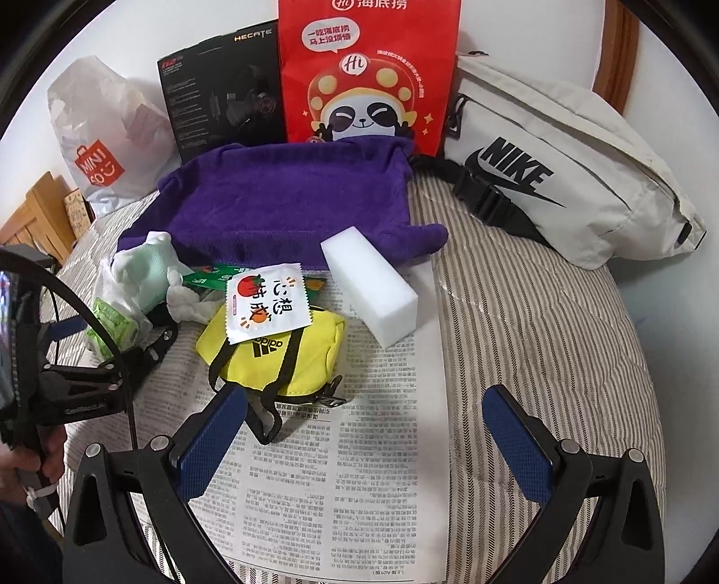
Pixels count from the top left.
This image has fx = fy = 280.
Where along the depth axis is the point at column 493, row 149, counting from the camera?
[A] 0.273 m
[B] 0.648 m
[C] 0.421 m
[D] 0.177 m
[A] 0.273 m

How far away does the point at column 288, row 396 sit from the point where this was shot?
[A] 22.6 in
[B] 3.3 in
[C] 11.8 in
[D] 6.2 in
[D] 6.2 in

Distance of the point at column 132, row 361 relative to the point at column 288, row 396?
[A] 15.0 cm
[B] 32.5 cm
[A] 15.0 cm

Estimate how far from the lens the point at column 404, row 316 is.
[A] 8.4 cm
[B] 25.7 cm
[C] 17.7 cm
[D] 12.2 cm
[C] 17.7 cm

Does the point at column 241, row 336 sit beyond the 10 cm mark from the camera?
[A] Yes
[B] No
[A] Yes

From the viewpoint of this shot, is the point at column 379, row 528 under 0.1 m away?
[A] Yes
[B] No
[B] No

